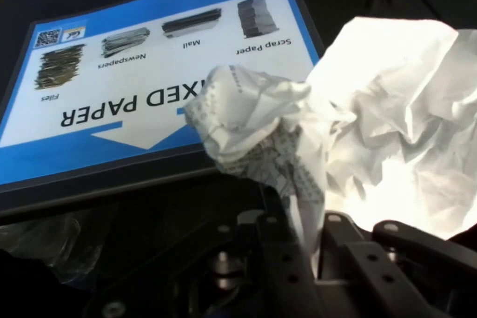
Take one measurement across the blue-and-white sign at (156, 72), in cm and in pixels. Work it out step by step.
Actual size ≈ 28.3 cm
Edge pixels: (7, 106), (310, 38)
Apparent size = √((310 − 7)² + (106 − 38)²) = 311 px
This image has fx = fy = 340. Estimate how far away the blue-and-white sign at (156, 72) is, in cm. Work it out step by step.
Distance from the camera = focal length × actual size ÷ apparent size = 340 × 28.3 ÷ 311 = 30.9 cm
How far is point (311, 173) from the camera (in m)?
0.131
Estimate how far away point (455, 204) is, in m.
0.157
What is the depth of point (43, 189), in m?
0.255
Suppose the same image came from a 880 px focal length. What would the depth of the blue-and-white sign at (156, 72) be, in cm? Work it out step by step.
Distance from the camera = focal length × actual size ÷ apparent size = 880 × 28.3 ÷ 311 = 80.1 cm
